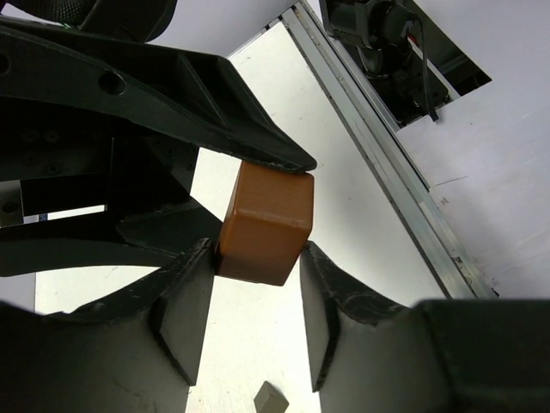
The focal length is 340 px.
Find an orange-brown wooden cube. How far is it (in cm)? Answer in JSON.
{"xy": [265, 219], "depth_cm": 12.2}
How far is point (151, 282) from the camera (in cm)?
9.4
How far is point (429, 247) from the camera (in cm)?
38.2
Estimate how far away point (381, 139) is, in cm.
45.3
